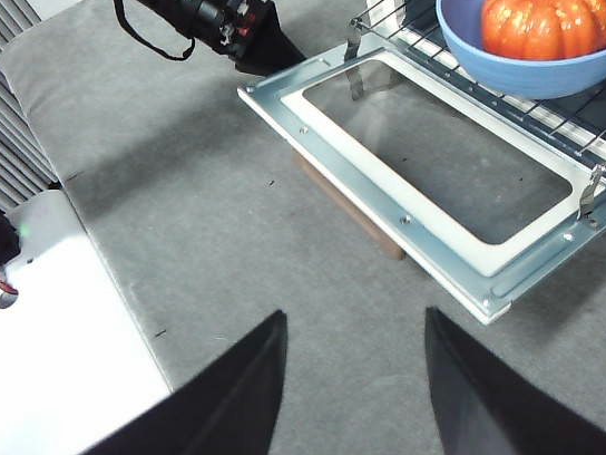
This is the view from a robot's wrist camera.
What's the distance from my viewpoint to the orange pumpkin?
31.0 cm
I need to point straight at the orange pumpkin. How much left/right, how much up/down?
right: 11.9 cm, up: 7.0 cm
